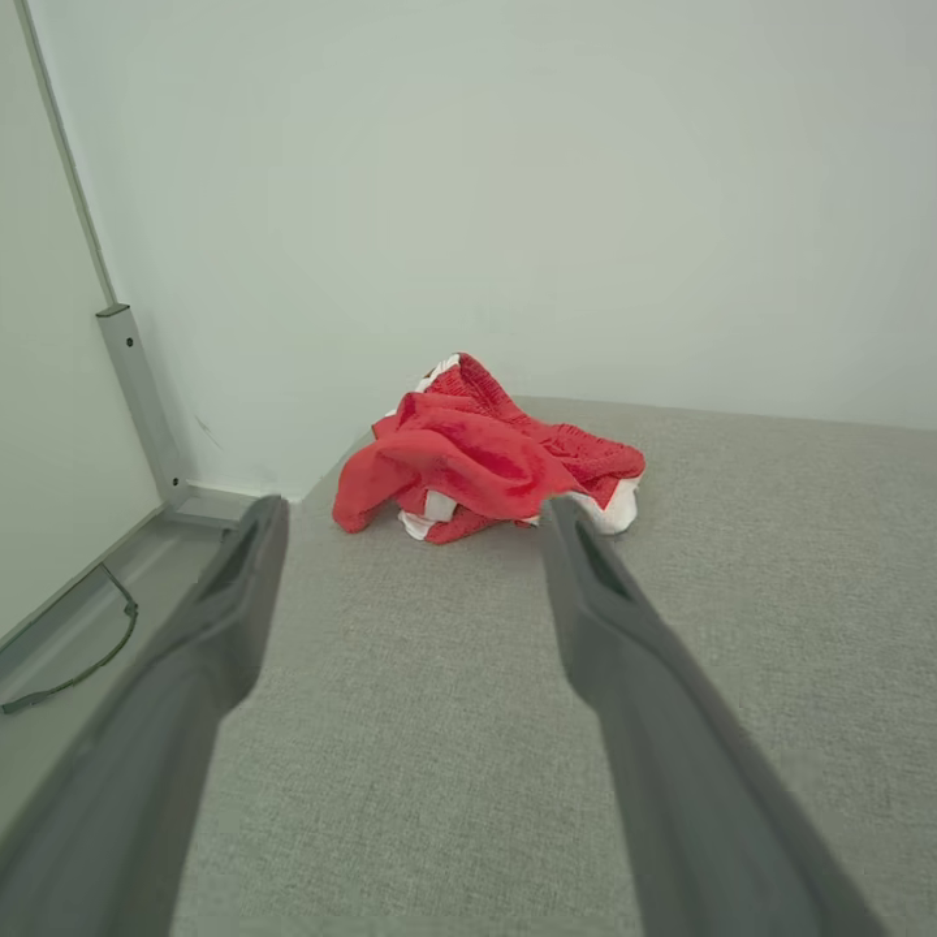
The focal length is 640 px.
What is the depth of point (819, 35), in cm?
48.4
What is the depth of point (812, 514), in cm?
35.3
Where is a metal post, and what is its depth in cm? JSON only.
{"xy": [132, 389], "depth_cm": 84.5}
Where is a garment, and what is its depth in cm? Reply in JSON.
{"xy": [486, 457], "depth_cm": 33.9}
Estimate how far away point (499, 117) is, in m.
0.594
